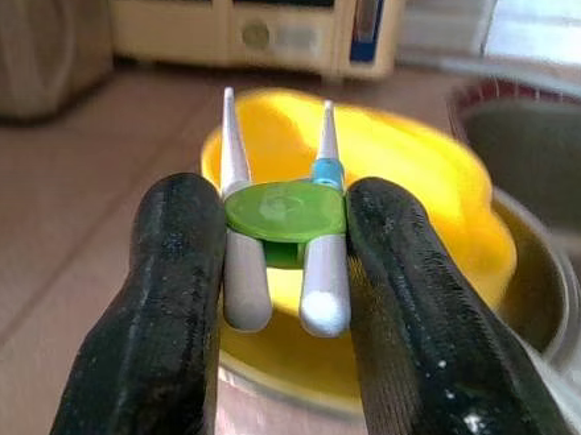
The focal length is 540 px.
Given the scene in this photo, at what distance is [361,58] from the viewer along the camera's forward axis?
379mm

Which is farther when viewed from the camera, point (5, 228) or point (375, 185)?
point (5, 228)

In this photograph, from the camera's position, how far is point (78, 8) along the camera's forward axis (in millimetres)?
323

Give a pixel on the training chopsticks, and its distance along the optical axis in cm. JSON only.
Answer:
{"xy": [276, 220], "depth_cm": 10.0}

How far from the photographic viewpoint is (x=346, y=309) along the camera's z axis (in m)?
0.08

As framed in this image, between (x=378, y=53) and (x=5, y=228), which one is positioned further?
(x=378, y=53)

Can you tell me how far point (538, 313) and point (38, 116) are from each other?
0.29m

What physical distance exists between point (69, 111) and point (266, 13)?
0.496ft

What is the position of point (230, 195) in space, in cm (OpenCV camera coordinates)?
(-1.2, -0.4, 10.7)

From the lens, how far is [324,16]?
0.36 meters

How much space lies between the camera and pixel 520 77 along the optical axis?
0.46 meters

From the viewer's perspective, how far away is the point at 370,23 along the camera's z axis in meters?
0.36

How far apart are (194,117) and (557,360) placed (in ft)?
0.84

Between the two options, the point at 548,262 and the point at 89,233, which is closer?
the point at 548,262

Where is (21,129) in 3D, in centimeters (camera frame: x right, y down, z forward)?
(-17.0, -5.5, 32.1)

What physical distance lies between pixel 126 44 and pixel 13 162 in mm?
144

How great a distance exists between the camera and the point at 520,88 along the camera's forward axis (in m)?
0.46

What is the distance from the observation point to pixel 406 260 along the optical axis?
75mm
